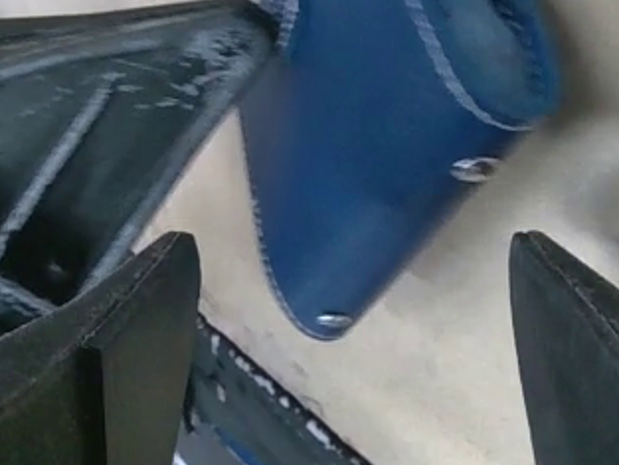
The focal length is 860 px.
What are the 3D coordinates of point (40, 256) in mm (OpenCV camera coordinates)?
(-60, 5, 199)

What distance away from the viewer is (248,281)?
0.312 m

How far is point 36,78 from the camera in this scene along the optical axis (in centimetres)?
18.2

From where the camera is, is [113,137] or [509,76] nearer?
[509,76]

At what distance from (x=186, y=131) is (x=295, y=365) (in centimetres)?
13.8

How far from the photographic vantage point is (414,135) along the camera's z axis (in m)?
0.138

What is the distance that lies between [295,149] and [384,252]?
3.2cm

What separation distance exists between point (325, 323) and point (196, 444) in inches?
10.61

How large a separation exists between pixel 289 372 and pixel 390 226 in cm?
16.8

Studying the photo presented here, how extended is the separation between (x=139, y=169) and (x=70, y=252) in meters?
0.026

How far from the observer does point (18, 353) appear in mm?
95

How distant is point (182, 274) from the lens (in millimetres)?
136

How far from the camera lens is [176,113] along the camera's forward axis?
188 mm

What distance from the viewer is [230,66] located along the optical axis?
0.183 m

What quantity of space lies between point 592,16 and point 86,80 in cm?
10.5

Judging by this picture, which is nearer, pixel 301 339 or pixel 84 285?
pixel 84 285

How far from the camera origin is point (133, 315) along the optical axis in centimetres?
10.8

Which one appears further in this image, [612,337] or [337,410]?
[337,410]

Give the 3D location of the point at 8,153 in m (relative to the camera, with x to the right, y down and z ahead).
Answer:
(-0.065, -0.018, 0.190)

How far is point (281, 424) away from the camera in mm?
339

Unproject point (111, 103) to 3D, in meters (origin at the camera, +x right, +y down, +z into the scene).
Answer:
(-0.042, -0.028, 0.186)

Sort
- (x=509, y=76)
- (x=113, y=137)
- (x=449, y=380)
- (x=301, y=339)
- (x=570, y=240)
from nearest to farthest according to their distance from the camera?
(x=509, y=76)
(x=570, y=240)
(x=113, y=137)
(x=449, y=380)
(x=301, y=339)

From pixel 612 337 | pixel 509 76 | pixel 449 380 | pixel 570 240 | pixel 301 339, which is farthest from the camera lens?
pixel 301 339
